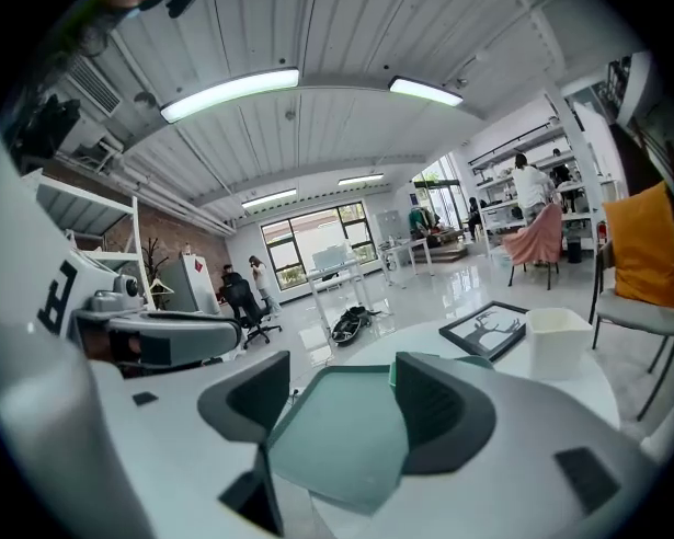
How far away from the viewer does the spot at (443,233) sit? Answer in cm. Approximately 458.3 cm.
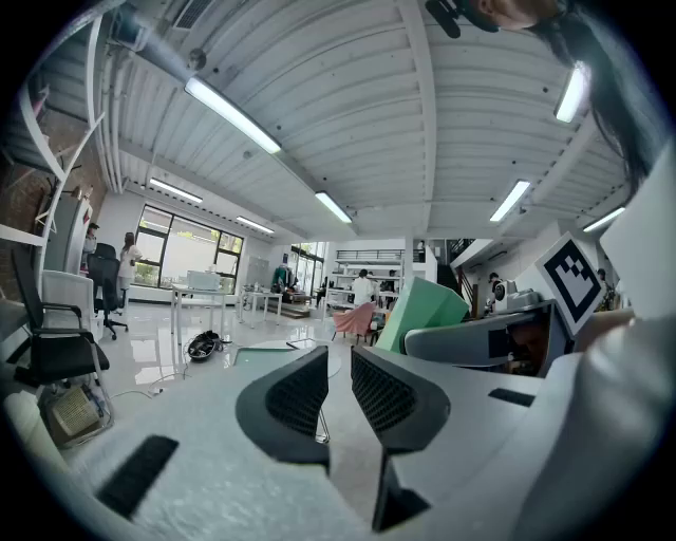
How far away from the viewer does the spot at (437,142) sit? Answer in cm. Approximately 148.7 cm.
